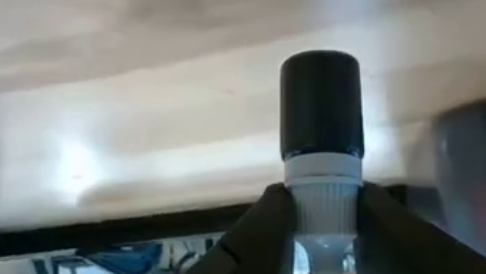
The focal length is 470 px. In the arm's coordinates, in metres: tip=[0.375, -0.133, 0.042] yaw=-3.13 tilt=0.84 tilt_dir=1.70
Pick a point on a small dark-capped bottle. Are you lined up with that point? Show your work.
Small dark-capped bottle: at (320, 131)
Spot straight below the gripper: (302, 24)
Offset right in the image ≈ -0.002 m
Offset up in the image ≈ 0.017 m (as if seen from straight overhead; perspective puts the point's pixel below the landing spot)
Image right, in the arm's axes = (cos(yaw), sin(yaw)) = (cos(-3.13), sin(-3.13)) = (-1.000, -0.012)
Image up, in the arm's axes = (-sin(yaw), cos(yaw)) = (0.012, -1.000)
Move = offset right × image right + offset up × image up = -0.002 × (-1.000, -0.012) + 0.017 × (0.012, -1.000) = (0.002, -0.017) m
Goal = tip + move = (0.375, -0.133) + (0.002, -0.017) = (0.377, -0.150) m
Distance to move = √(0.002² + (-0.017)²) = 0.017 m
Lined up (within 0.02 m)? 0.017 < 0.02, so yes
